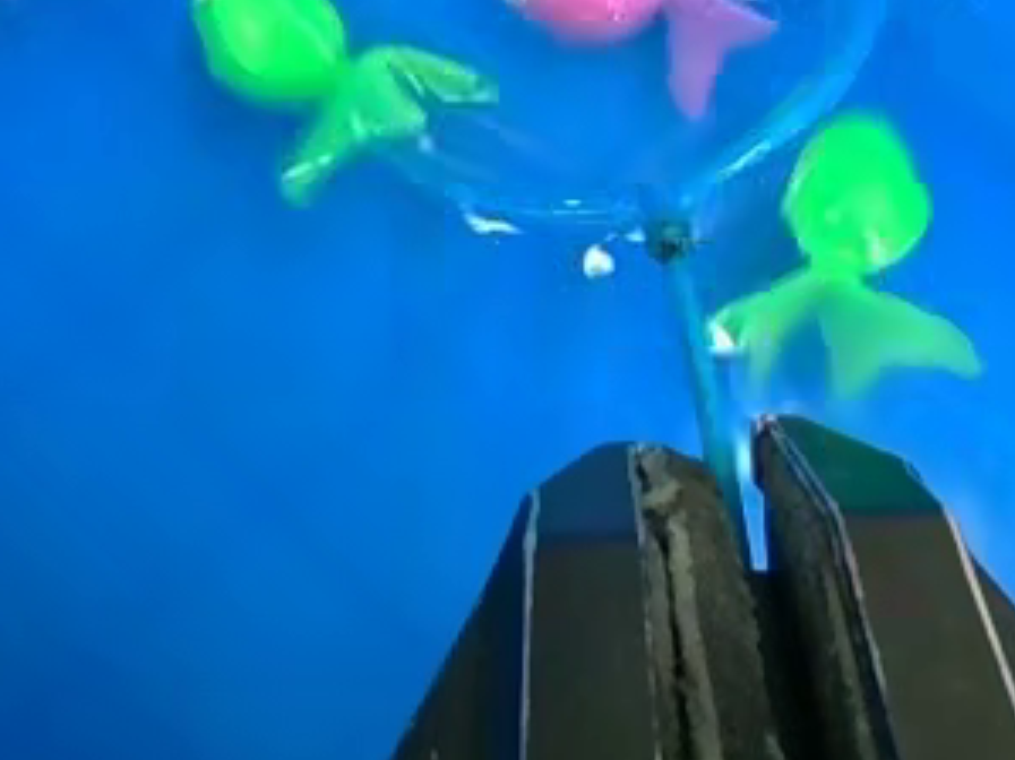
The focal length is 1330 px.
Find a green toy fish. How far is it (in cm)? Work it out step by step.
Location: (853, 208)
Edge pixels: (792, 175), (859, 392)
Size in pixels = sqrt((859 - 792)^2 + (392 - 175)^2) = 227 px
Physical size: about 2.7 cm
Depth = focal length * physical size / size in pixels = 1330 * 2.7 / 227 = 15.8 cm
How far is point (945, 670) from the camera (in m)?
0.065
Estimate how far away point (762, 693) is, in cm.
6.8
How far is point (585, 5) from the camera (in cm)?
16.9
